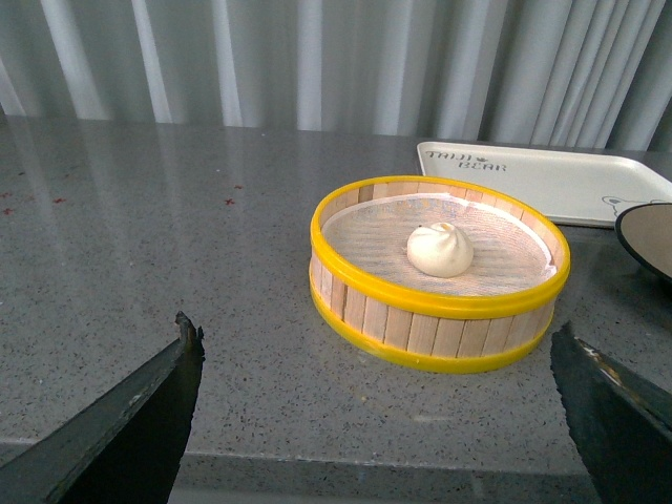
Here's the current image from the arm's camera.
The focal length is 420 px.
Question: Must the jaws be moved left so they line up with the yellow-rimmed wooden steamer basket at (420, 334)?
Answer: No

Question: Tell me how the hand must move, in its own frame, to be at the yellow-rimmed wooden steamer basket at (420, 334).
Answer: 49 millimetres to the right / 118 millimetres down / 144 millimetres forward

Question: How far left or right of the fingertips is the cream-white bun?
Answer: 79 millimetres to the right

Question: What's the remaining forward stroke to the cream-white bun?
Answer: Roughly 226 millimetres

